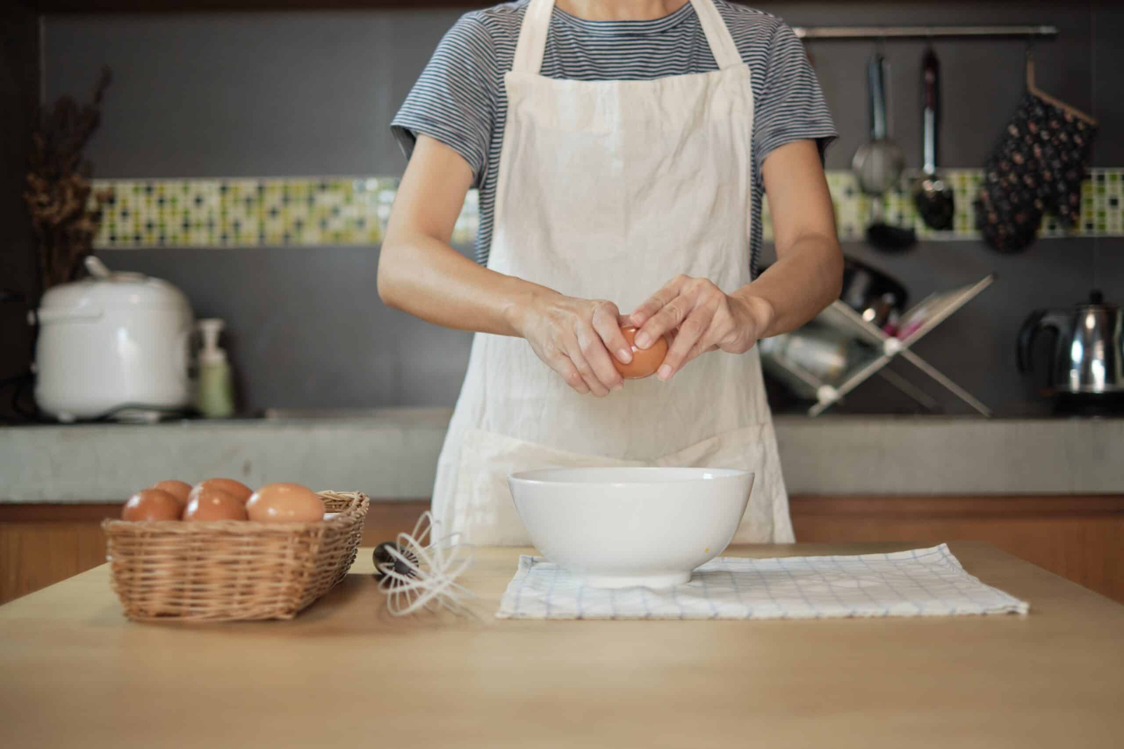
the hanging ladle at (880,165) est. width ... 0.1 metres.
true length of the hanging ladle at (880,165) ... 0.3 metres.
longest side of the white ceramic bowl at (632,520) ... 0.2 metres.
